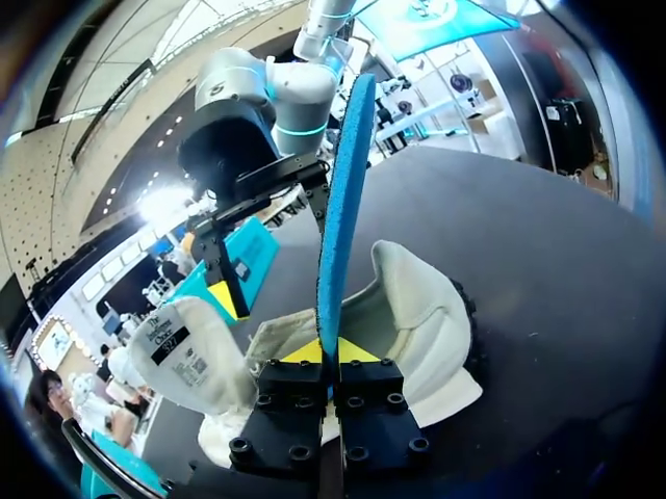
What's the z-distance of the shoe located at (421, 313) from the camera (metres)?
0.098 metres
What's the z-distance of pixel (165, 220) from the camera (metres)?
4.916 metres
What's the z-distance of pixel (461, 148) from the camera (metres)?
2.602 metres
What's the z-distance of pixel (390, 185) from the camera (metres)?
0.570 metres
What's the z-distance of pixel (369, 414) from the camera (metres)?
0.058 metres
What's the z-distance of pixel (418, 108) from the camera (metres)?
3.738 metres
